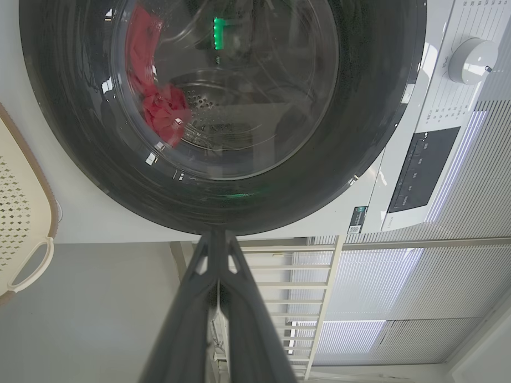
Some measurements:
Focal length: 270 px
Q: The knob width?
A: 53 millimetres
